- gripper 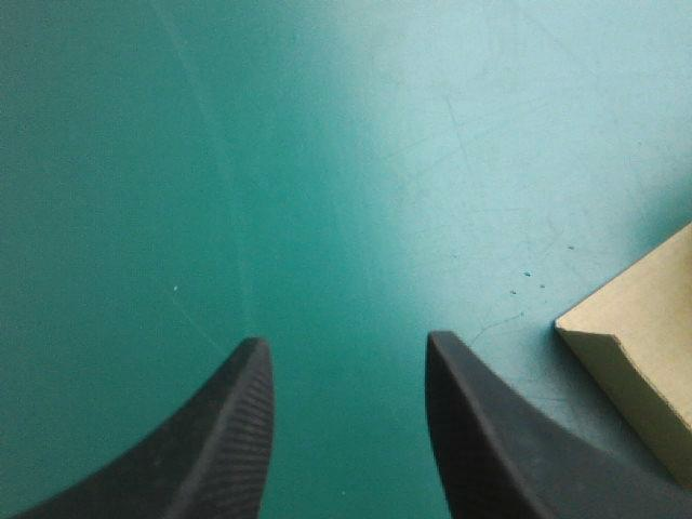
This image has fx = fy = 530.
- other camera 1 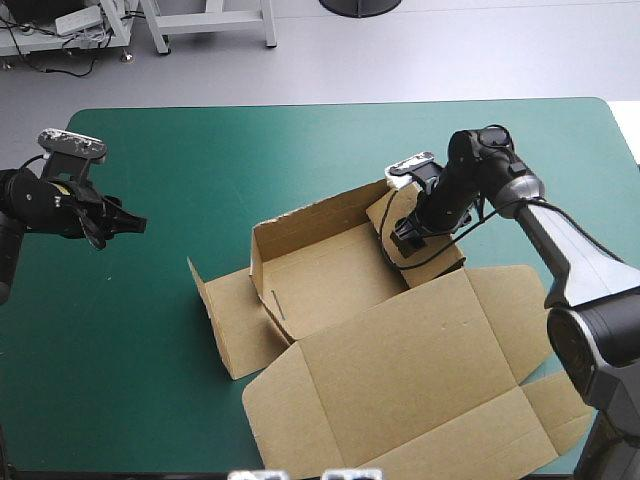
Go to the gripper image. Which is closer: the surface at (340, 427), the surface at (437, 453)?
the surface at (437, 453)
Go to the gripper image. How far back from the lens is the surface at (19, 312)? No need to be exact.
36 cm
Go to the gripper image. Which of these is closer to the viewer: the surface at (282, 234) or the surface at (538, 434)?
the surface at (538, 434)
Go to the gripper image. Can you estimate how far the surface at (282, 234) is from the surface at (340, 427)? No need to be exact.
12 cm
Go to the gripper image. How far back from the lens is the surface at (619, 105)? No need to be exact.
32 cm
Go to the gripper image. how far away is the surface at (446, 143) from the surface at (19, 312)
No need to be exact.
30 cm
